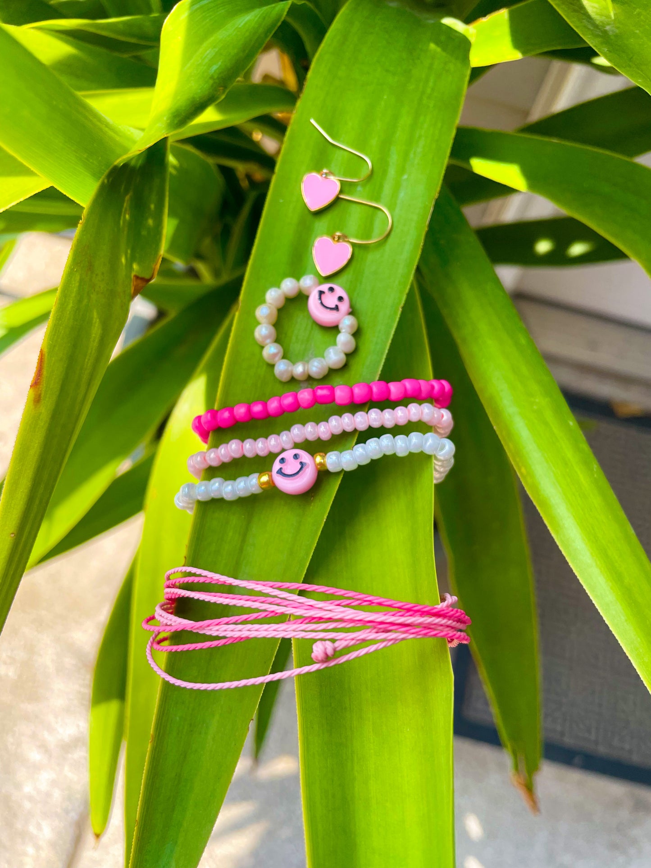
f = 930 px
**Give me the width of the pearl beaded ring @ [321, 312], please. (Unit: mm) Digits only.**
23

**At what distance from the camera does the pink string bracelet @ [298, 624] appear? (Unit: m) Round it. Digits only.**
0.20

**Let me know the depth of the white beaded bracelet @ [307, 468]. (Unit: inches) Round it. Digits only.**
8

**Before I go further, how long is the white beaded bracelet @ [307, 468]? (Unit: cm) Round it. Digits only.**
7

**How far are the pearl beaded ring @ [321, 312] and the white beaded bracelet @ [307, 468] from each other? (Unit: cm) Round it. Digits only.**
4

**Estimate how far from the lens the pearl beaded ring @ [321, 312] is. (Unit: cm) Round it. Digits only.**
22

